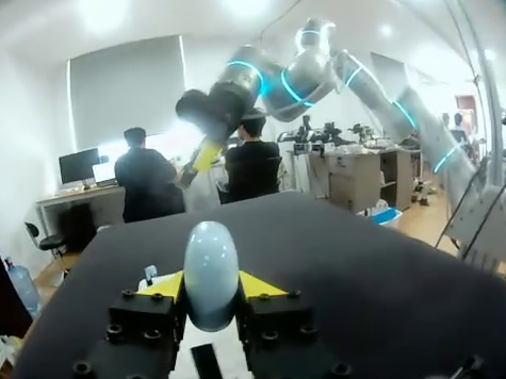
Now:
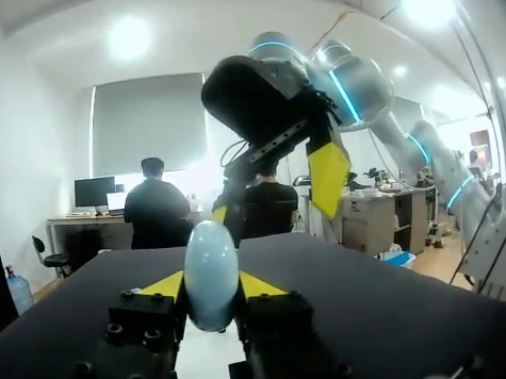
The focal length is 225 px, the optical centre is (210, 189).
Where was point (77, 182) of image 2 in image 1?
[61, 159]
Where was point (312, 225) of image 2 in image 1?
[299, 180]
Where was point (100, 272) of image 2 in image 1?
[105, 250]
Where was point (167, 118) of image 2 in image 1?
[147, 83]
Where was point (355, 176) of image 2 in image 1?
[339, 132]
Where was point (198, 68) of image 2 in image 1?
[176, 30]
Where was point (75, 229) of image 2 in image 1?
[65, 206]
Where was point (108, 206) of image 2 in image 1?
[94, 178]
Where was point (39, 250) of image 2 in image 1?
[34, 235]
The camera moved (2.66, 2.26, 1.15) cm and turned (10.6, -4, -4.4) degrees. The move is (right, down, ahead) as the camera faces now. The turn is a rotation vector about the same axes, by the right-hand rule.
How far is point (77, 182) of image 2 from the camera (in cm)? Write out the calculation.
Match in image 1: (61, 159)
Lens distortion: too large to triangulate
Depth ≈ 231.5 cm
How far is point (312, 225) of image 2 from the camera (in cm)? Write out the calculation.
Match in image 1: (299, 180)
Lens distortion: too large to triangulate
Depth ≈ 246.7 cm
